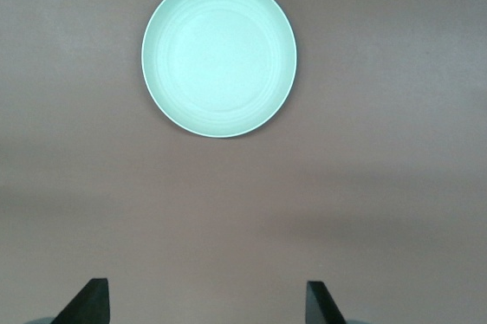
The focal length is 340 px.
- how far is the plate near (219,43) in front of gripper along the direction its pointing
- 364mm forward.
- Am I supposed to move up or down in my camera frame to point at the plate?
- The answer is up.
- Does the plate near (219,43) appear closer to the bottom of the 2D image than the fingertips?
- No.
